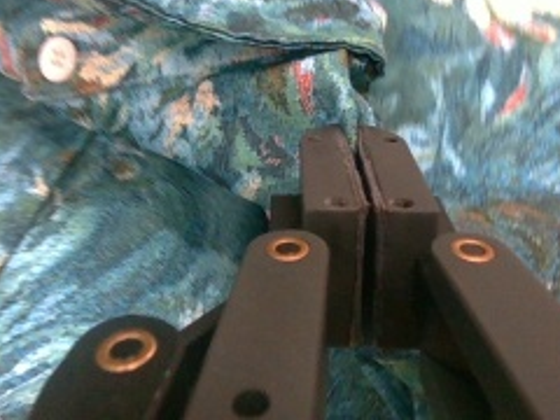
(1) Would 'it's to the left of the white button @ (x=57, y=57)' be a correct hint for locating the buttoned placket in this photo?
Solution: no
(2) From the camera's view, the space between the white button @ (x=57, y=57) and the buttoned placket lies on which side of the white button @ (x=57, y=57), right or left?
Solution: right
